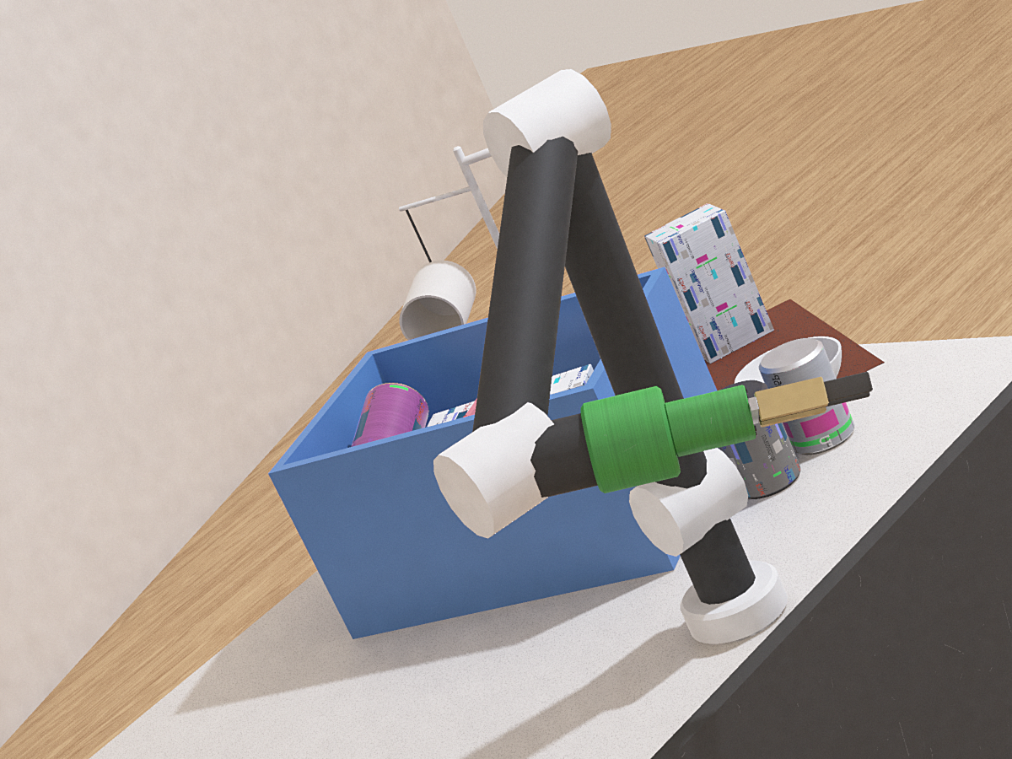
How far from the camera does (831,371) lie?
2268 mm

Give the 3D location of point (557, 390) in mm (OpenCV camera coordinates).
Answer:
(57, 13, 2321)

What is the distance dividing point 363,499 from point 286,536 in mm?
3088

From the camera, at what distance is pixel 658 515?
6.403 ft

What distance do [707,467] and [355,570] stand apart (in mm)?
510

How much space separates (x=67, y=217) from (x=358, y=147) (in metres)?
1.484

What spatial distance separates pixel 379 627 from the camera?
7.629ft

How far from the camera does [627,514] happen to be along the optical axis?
2.155m

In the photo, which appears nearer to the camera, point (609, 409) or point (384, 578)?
point (609, 409)

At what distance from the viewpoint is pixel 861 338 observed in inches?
193.30

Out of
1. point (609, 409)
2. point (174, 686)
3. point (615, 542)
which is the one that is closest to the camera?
point (609, 409)

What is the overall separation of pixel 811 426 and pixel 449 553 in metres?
0.415

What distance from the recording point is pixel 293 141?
6.395m

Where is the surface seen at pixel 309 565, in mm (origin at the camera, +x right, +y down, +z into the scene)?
(-475, 451, 5060)

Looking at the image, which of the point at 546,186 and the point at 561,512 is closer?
the point at 546,186

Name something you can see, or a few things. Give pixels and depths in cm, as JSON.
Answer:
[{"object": "can", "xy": [800, 368], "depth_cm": 224.0}]

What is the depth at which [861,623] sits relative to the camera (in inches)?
70.96

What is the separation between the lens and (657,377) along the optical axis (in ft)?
6.227
